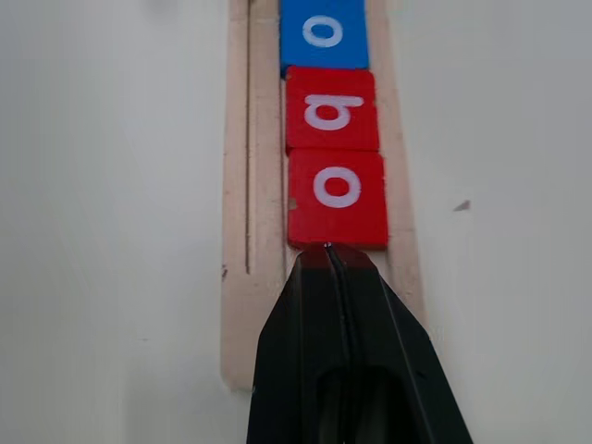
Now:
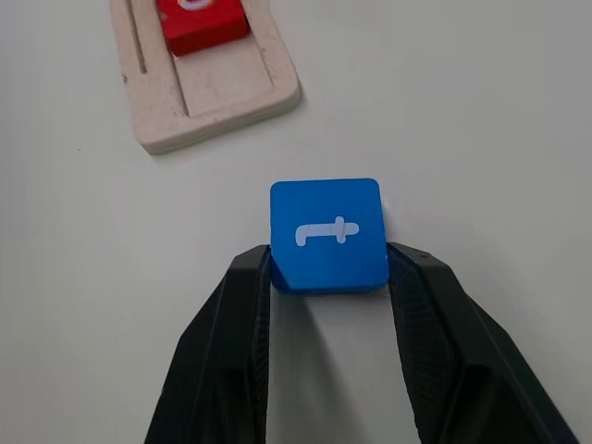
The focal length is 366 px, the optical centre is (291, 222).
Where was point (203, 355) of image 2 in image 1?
on the gripper
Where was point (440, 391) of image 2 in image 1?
on the gripper
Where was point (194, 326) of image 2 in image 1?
on the gripper
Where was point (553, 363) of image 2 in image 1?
out of view
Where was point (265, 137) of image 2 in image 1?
hidden
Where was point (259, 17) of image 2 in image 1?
[398, 240]
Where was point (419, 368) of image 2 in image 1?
on the gripper
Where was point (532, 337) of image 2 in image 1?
out of view
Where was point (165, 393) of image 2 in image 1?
on the gripper
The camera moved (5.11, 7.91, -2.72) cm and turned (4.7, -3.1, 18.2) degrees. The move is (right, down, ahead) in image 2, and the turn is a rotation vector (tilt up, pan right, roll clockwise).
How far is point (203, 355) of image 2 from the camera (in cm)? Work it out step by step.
Same point in image 1: it moves with the camera, so can't triangulate
Estimated depth ≈ 6.2 cm
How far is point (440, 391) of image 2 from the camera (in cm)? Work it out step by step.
Same point in image 1: it moves with the camera, so can't triangulate
Estimated depth ≈ 6.5 cm
